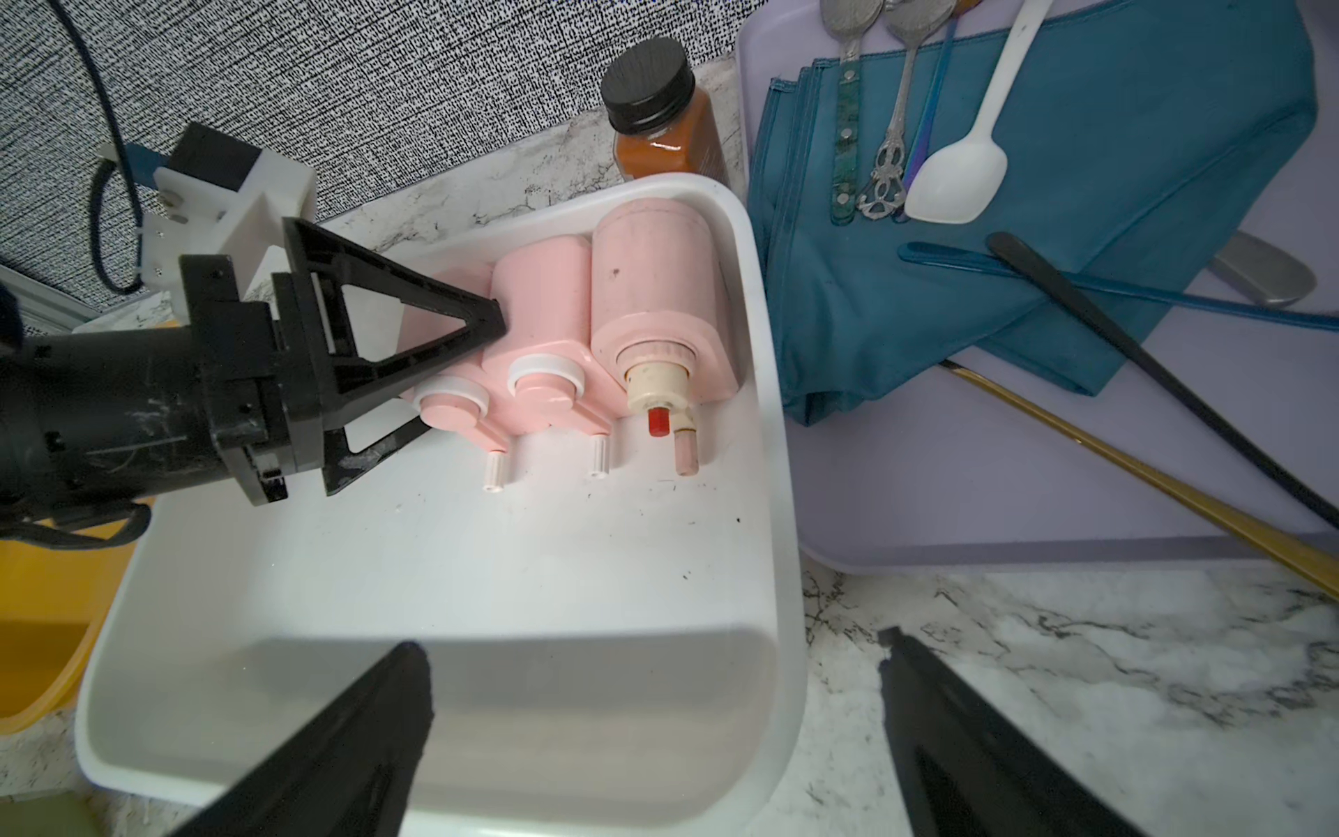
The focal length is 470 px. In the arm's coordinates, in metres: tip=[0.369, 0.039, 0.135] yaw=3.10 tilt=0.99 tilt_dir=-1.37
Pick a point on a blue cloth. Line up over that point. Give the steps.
Blue cloth: at (1086, 181)
Spot straight below the gripper: (751, 673)
Offset right in the image ≈ 0.177 m
Offset up in the image ≈ 0.193 m
Image right, in the arm's axes = (cos(yaw), sin(yaw)) = (cos(3.10), sin(3.10)) = (-0.999, 0.042)
Image up, in the arm's axes = (-sin(yaw), cos(yaw)) = (-0.042, -0.999)
Move = offset right * image right + offset up * image up = 0.177 * (-0.999, 0.042) + 0.193 * (-0.042, -0.999) = (-0.185, -0.185) m
New position = tip + move = (0.369, 0.039) + (-0.185, -0.185) = (0.184, -0.146) m
Length of the move = sqrt((-0.185)^2 + (-0.185)^2) = 0.262 m
Already lined up (within 0.02 m)? 0.262 >= 0.02, so no
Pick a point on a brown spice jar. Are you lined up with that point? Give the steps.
Brown spice jar: at (660, 109)
Spot straight below the gripper: (751, 673)
Offset right in the image ≈ -0.007 m
Offset up in the image ≈ 0.209 m
Image right, in the arm's axes = (cos(yaw), sin(yaw)) = (cos(3.10), sin(3.10)) = (-0.999, 0.042)
Image up, in the arm's axes = (-sin(yaw), cos(yaw)) = (-0.042, -0.999)
Move = offset right * image right + offset up * image up = -0.007 * (-0.999, 0.042) + 0.209 * (-0.042, -0.999) = (-0.002, -0.209) m
New position = tip + move = (0.369, 0.039) + (-0.002, -0.209) = (0.367, -0.170) m
Length of the move = sqrt((-0.002)^2 + (-0.209)^2) = 0.209 m
Lined up (within 0.02 m)? 0.209 >= 0.02, so no
